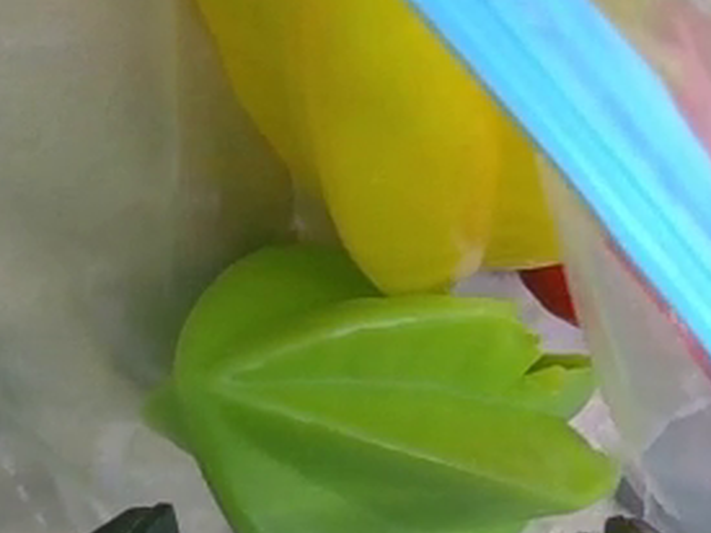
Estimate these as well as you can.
How far away from the viewer does pixel (138, 394) sit?
About 17.2 centimeters
What is the distance between the camera and pixel (394, 190)?
About 13.7 centimeters
How far from the camera would you say pixel (226, 104) is?
About 16.1 centimeters
Which one is more distant from the lens: pixel (342, 456) or pixel (288, 241)?
Pixel (288, 241)
Need depth of pixel (562, 125) from the camera.
About 10.0 centimeters
does pixel (112, 156) exceed 10 centimeters in distance from the camera
Yep
